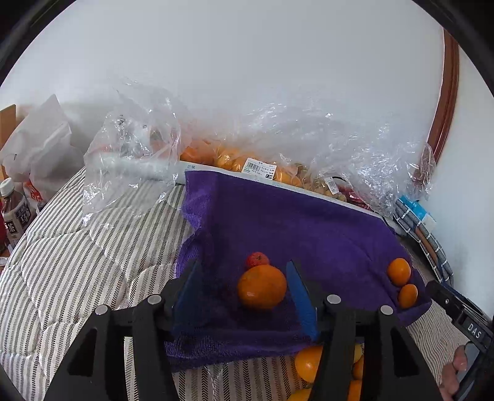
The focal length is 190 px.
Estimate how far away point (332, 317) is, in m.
0.064
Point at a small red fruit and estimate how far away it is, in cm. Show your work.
Position in the image: (258, 258)
Edge pixels: (245, 262), (267, 257)
Size in the image = √((267 - 245)² + (262 - 257)²) = 23 px
Actual size ≈ 2.1 cm
Distance = focal length × actual size / size in the image = 190 × 2.1 / 23 = 17.3 cm
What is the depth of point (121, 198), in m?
0.215
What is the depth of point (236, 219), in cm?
23.1
